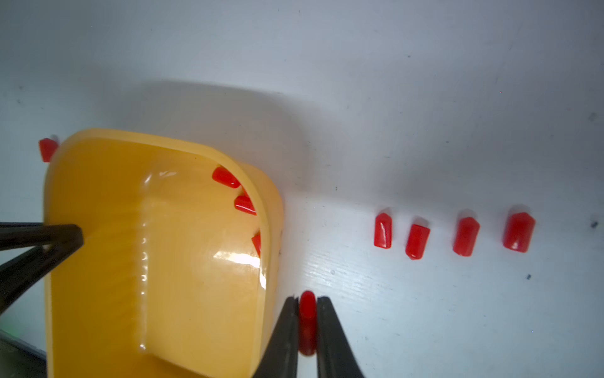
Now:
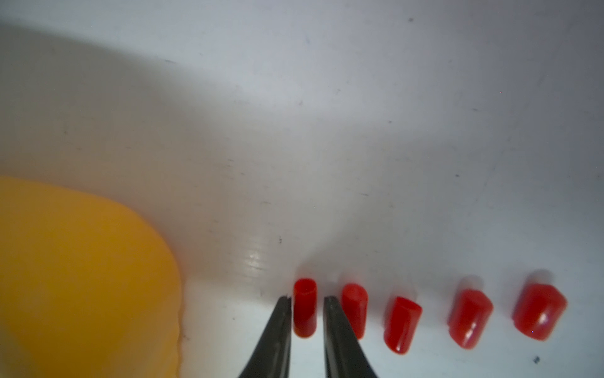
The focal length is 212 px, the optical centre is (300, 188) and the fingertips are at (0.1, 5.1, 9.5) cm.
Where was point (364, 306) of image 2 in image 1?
[390, 228]
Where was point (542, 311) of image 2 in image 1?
[519, 230]
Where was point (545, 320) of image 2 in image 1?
[523, 237]
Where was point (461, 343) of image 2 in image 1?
[459, 252]
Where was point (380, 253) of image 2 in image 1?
[400, 193]
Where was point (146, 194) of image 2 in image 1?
[263, 161]
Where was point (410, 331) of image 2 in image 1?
[422, 244]
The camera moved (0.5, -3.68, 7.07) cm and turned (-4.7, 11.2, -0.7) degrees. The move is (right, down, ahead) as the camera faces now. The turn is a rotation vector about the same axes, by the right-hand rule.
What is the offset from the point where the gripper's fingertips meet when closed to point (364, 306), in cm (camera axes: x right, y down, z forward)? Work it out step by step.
Match in image 1: (390, 228)
Lens distortion: small
Without the rotation = (390, 228) rotated by (4.7, -11.2, 0.7) degrees = (343, 209)
Parallax in y = 209 − 306 = -97 px
Pixels from centre = 209 − 188 = 21 px
Depth = (focal length × move down − pixels from centre × move ahead) ÷ parallax = (212 × (-3.68) − 21 × 7.07) ÷ (-97) = (-780.16 − 148.47) ÷ (-97) = -928.63 ÷ (-97) = 9.6 cm
Right of the camera ≈ 2.9 cm
Down from the camera ≈ 5.0 cm
Offset = (right, down, depth) − fingertips = (2.9, 5.0, 9.6) − (0.1, 5.1, 9.5) = (2.8, -0.1, 0.1) cm
Between the fingers? maybe
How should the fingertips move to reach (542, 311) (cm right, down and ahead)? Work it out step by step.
Match in image 1: (519, 230)
Lens distortion: small
Without the rotation = (519, 230) rotated by (4.7, -11.2, 0.7) degrees = (445, 209)
Parallax in y = 209 − 311 = -102 px
Pixels from centre = 209 − 188 = 21 px
Depth = (focal length × move down − pixels from centre × move ahead) ÷ parallax = (212 × (-3.68) − 21 × 7.07) ÷ (-102) = (-780.16 − 148.47) ÷ (-102) = -928.63 ÷ (-102) = 9.1 cm
Right of the camera ≈ 10.4 cm
Down from the camera ≈ 5.0 cm
Offset = (right, down, depth) − fingertips = (10.4, 5.0, 9.1) − (0.1, 5.1, 9.5) = (10.3, -0.1, -0.4) cm
Between the fingers? no
